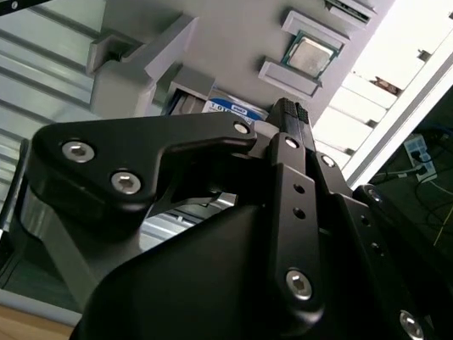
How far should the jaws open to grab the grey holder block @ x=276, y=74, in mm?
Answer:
20
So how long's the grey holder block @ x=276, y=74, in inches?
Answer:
2.2
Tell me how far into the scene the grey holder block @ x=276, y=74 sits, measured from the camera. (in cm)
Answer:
30.2
